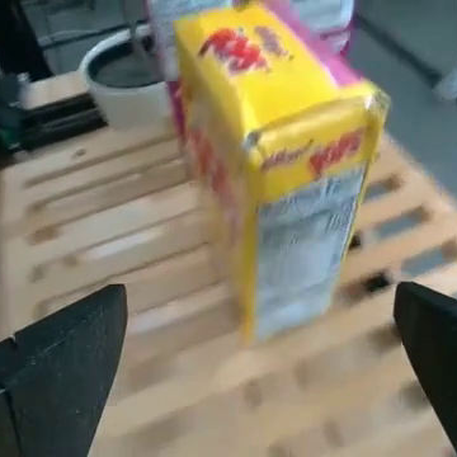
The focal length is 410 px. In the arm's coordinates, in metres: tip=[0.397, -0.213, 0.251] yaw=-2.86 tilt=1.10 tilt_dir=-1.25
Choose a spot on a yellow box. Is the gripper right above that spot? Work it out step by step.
Yellow box: pixel (288, 165)
Where the gripper would land: (269, 412)
Error right in the picture ≈ 0.009 m
Error up in the picture ≈ 0.028 m
Picture right, in the arm's axes = (cos(yaw), sin(yaw)) = (cos(-2.86), sin(-2.86)) = (-0.961, -0.278)
Picture up, in the arm's axes = (-sin(yaw), cos(yaw)) = (0.278, -0.961)
Move = error right * picture right + error up * picture up = 0.009 * (-0.961, -0.278) + 0.028 * (0.278, -0.961) = (-0.001, -0.029) m
New position = tip + move = (0.397, -0.213) + (-0.001, -0.029) = (0.396, -0.242) m
Distance to move = sqrt((-0.001)^2 + (-0.029)^2) = 0.029 m
Lined up (within 0.02 m)? 0.029 >= 0.02, so no
